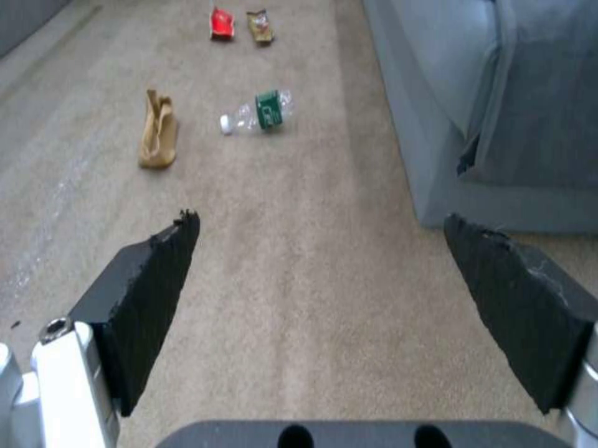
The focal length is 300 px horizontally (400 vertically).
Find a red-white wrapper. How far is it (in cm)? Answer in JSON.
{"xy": [221, 23], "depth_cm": 103.1}
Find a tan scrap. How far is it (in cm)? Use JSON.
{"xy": [157, 130], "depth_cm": 69.5}
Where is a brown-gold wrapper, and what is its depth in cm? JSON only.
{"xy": [260, 26], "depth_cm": 107.7}
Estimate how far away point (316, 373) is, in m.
0.424
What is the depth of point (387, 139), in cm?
71.7
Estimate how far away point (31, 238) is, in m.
0.568
